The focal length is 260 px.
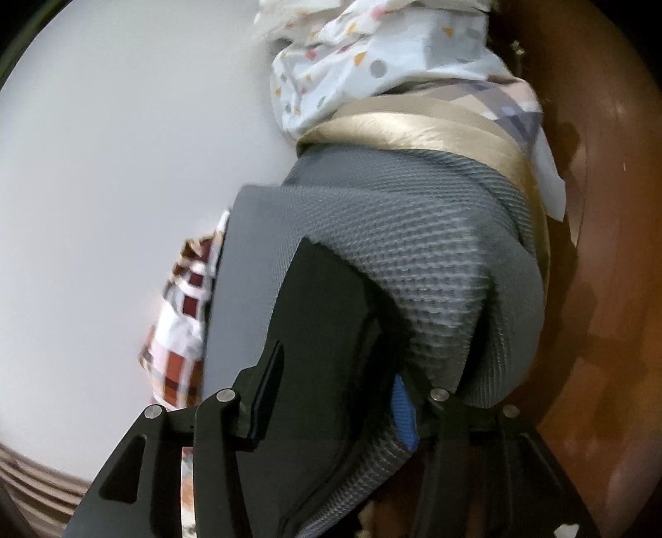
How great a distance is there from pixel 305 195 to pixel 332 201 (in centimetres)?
5.0

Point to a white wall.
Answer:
(104,166)

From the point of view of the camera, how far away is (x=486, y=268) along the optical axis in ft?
0.307

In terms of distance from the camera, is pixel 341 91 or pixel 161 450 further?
pixel 341 91

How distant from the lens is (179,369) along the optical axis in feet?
1.807

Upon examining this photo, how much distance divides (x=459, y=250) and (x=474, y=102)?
0.214 meters

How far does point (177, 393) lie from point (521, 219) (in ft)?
2.587

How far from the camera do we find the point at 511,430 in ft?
0.176

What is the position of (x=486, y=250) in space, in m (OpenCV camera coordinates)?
(0.066, -0.011, 0.095)

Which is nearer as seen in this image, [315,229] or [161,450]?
[161,450]

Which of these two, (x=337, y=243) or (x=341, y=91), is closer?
(x=337, y=243)

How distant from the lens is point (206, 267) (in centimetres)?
53.5

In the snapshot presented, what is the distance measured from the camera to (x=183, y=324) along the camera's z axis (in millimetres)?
544

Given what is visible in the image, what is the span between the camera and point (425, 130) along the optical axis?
0.657ft

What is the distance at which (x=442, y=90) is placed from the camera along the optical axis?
221 mm

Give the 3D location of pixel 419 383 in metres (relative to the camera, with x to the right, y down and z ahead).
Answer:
(0.032, 0.039, 0.083)

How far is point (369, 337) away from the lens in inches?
4.33

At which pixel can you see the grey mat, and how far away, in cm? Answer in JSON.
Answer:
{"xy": [423, 264], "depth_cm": 11.2}

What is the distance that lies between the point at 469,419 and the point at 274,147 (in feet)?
2.580
